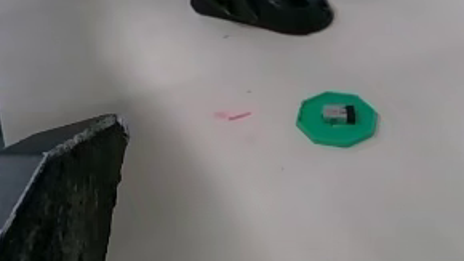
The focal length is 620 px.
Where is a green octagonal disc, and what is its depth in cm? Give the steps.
Location: (336, 119)
Opposite edges: (297, 114), (376, 125)
Size in the image = sqrt((376 - 297)^2 + (125 - 114)^2) = 80 px
Actual size ≈ 4.8 cm
Distance = focal length * actual size / size in the image = 620 * 4.8 / 80 = 37.2 cm
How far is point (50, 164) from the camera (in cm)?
7.2
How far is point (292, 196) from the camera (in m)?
0.325
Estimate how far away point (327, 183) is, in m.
0.333
